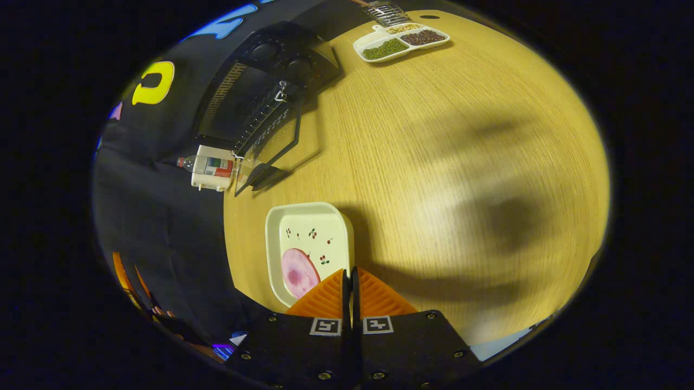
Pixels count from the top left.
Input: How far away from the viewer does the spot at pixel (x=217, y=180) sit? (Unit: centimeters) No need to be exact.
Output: Close to 46 centimeters.
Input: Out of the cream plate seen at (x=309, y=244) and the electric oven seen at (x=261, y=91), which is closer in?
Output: The cream plate sits closer.
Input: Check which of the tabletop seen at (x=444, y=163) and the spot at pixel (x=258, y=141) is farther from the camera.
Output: It's the spot at pixel (x=258, y=141).
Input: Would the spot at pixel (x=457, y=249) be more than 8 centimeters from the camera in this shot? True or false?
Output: true
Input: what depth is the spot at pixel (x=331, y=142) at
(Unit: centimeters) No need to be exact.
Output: It's roughly 22 centimeters from the lens.
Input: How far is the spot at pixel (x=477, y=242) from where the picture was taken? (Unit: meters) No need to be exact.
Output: Estimated at 0.10 meters.
